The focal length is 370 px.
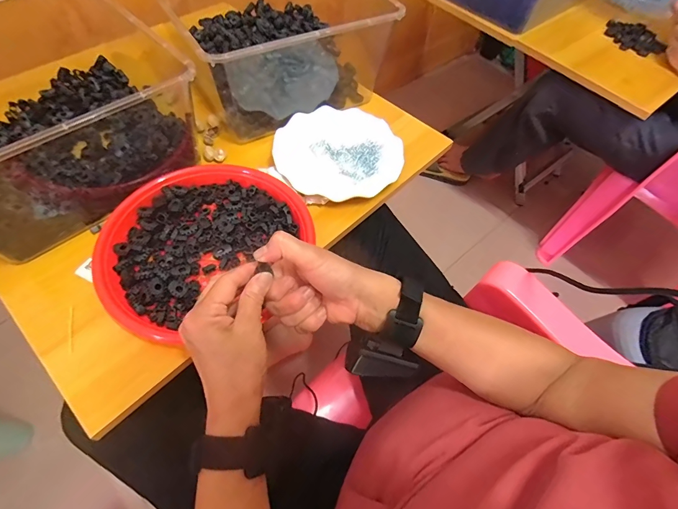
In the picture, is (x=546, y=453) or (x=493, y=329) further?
(x=493, y=329)

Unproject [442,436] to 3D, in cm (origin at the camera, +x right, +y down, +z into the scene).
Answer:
(9.6, 16.9, 34.1)

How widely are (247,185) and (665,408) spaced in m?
0.465

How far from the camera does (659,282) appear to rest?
4.432 feet

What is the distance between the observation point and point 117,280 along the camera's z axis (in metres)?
0.407

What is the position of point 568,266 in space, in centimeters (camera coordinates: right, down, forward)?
(69.5, 3.7, 110.8)

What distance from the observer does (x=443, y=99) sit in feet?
5.441

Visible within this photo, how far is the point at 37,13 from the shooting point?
0.626 meters

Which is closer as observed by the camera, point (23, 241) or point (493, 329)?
point (493, 329)

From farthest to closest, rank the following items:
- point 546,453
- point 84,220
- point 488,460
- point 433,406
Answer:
point 84,220
point 433,406
point 488,460
point 546,453

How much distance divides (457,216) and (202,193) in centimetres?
85.6

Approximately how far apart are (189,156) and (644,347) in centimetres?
80.5

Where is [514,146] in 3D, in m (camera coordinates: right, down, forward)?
(0.527, -0.326, 1.099)

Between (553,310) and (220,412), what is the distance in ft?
1.306

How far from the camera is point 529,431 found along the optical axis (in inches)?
11.86

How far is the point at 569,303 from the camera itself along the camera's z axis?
1039 millimetres

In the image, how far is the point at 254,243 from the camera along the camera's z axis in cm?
45.0

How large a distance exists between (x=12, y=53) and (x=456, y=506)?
93.0 cm

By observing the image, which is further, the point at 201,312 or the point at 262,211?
the point at 262,211

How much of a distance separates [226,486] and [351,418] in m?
0.298

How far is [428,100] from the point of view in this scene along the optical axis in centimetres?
170.0

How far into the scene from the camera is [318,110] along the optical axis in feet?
1.878

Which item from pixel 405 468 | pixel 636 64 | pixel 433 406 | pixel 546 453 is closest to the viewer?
pixel 546 453
